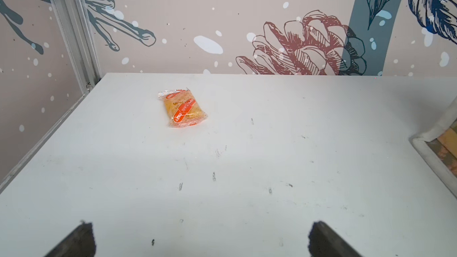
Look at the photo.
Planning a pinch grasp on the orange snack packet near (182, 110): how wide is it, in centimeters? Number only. 4.8
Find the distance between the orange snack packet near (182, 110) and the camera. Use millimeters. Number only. 339
